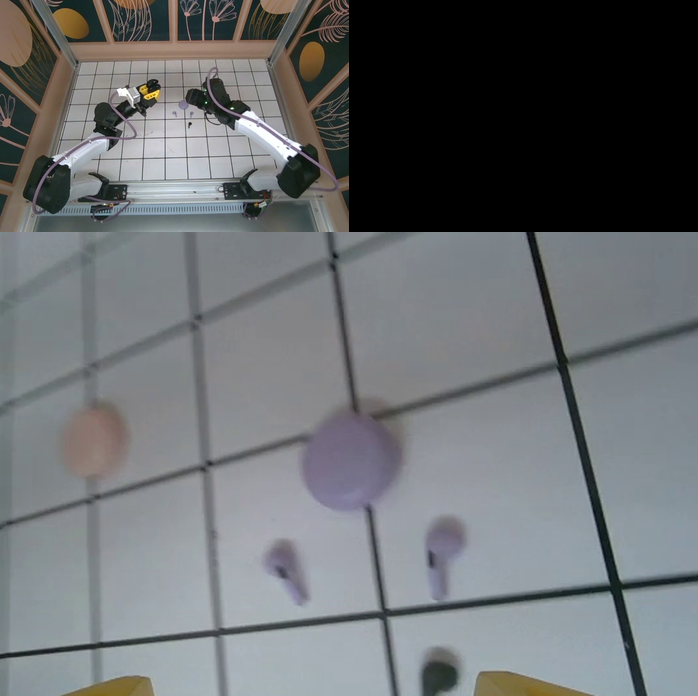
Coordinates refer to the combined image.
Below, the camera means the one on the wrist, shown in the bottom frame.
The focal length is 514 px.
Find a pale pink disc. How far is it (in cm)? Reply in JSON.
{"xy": [92, 441], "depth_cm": 34.3}
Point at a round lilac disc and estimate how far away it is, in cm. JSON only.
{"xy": [351, 459], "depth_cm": 24.8}
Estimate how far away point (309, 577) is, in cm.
27.1
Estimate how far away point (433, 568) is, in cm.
23.3
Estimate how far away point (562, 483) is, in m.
0.221
